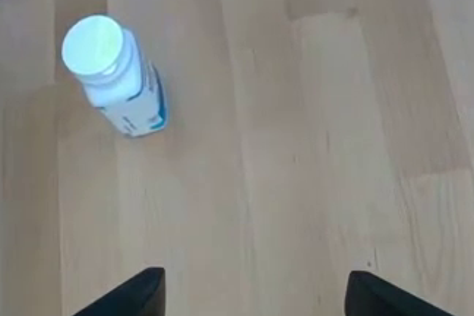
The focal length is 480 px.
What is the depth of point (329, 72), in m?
0.327
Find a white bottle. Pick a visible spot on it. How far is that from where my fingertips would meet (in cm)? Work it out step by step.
Where the fingertips would meet: at (259, 293), depth ≈ 11.0 cm
White bottle: at (111, 68), depth ≈ 27.1 cm
Ahead = object depth − fingertip depth = 27.1 − 11.0 = 16.1 cm
Right of the fingertips ≈ -6.9 cm
Down from the fingertips ≈ -10.1 cm
Distance = √(ahead² + right² + down²) = √(16.1² + (-6.9)² + (-10.1)²) = 20.2 cm
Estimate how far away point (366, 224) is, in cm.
30.0
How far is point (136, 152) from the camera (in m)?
0.348
